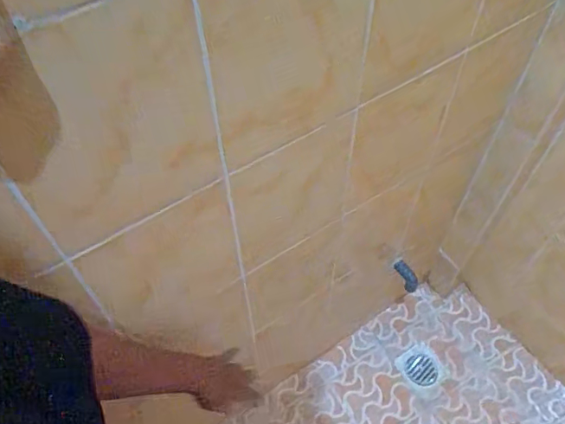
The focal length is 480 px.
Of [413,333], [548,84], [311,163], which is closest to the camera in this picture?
[311,163]

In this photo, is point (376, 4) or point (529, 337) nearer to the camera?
point (376, 4)

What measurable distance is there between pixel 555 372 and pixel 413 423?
40.0cm

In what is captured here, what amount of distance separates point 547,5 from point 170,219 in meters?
0.619

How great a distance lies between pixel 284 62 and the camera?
1.747ft

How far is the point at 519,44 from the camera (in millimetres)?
776

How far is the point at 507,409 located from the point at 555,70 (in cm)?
87.0

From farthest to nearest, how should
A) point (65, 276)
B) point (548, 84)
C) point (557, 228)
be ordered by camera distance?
point (557, 228) > point (548, 84) > point (65, 276)

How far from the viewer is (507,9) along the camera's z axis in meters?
0.662

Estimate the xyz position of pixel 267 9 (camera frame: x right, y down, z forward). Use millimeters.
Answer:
(-14, -190, 453)

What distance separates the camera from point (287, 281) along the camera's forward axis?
0.863 meters

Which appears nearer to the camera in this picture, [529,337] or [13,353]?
[13,353]

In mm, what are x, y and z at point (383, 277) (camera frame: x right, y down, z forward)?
(247, 160, 1199)

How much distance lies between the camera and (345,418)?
4.099 ft

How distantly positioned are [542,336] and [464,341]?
193 mm

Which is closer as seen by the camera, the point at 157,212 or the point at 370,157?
the point at 157,212

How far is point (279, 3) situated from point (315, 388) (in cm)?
105.7

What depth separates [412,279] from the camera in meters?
1.133

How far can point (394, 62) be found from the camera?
24.42 inches

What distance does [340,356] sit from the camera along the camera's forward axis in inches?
52.75

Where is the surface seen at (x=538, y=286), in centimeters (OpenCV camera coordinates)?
(64.1, 18.8, 125.0)

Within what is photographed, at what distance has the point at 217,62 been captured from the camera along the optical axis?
0.507 metres

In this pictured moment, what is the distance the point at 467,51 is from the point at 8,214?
60.7 cm
